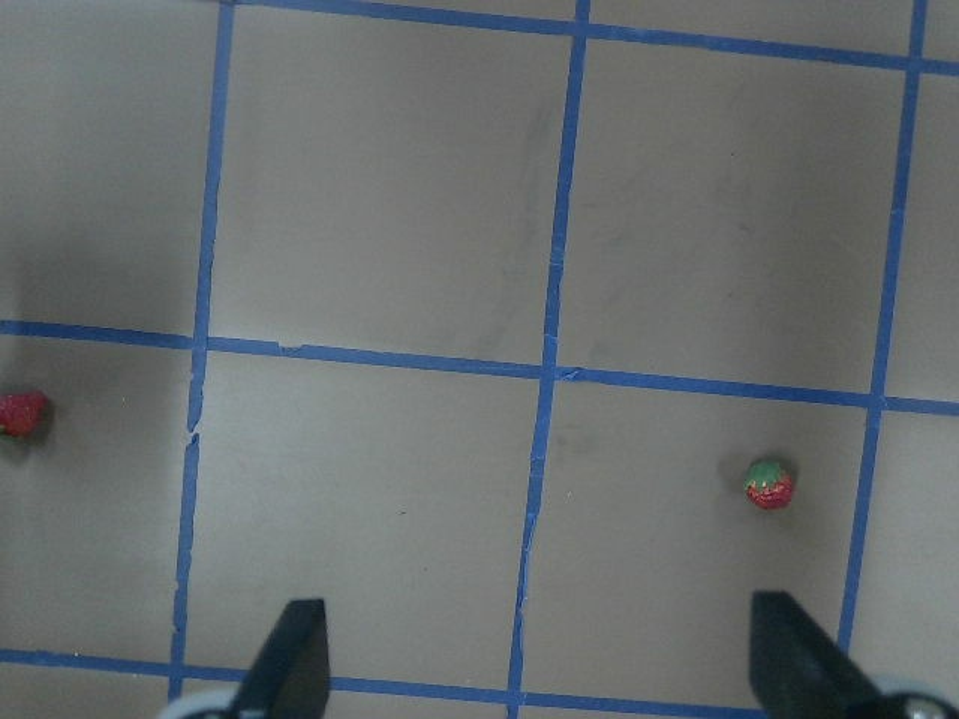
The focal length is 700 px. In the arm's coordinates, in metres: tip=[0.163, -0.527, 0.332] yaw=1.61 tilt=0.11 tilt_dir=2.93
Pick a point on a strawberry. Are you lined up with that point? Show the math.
Strawberry: at (21, 411)
Spot straight below the gripper: (491, 446)
Error right in the image ≈ -0.312 m
Error up in the image ≈ 0.033 m
Image right, in the arm's axes = (cos(yaw), sin(yaw)) = (cos(1.61), sin(1.61)) = (-0.039, 0.999)
Image up, in the arm's axes = (-sin(yaw), cos(yaw)) = (-0.999, -0.039)
Move = error right × image right + error up × image up = -0.312 × (-0.039, 0.999) + 0.033 × (-0.999, -0.039) = (-0.021, -0.313) m
Target = tip + move = (0.163, -0.527) + (-0.021, -0.313) = (0.142, -0.840) m
Distance to move = √((-0.021)² + (-0.313)²) = 0.314 m
Lined up (within 0.02 m)? 0.314 ≥ 0.02, so no
